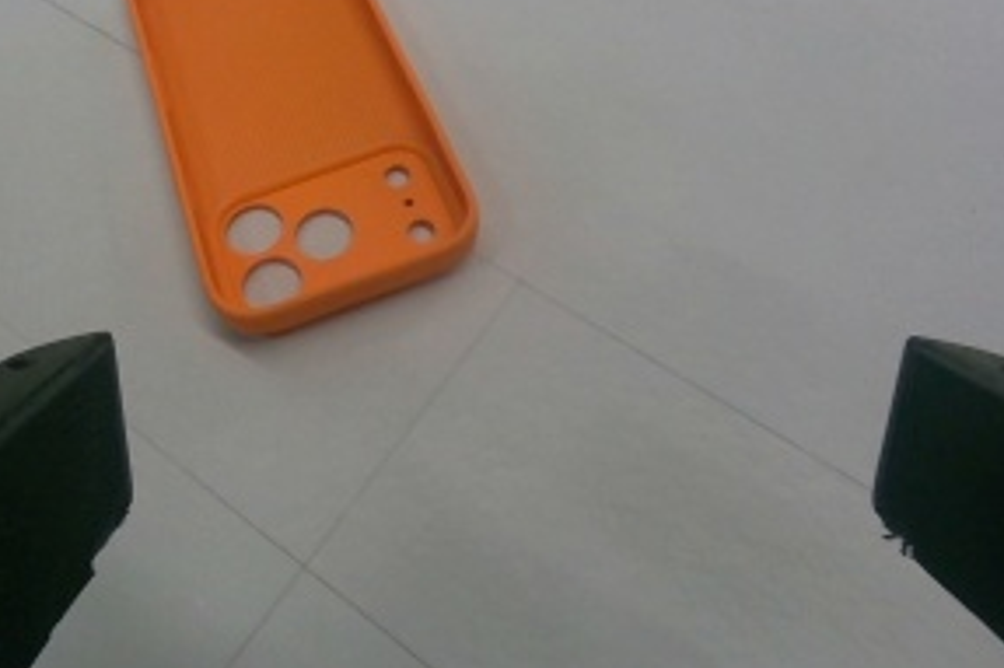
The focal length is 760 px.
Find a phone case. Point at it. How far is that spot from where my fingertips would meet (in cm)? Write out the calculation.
Where the fingertips would meet: at (489, 365), depth ≈ 11.2 cm
Phone case: at (295, 113), depth ≈ 23.5 cm
Forward = object depth - fingertip depth = 23.5 - 11.2 = 12.3 cm
Right of the fingertips ≈ -5.0 cm
Down from the fingertips ≈ -7.1 cm
Distance = √(forward² + right² + down²) = √(12.3² + (-5.0)² + (-7.1)²) = 15.1 cm
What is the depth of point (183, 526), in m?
0.19
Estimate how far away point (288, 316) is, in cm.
20.3
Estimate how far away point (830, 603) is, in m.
0.17
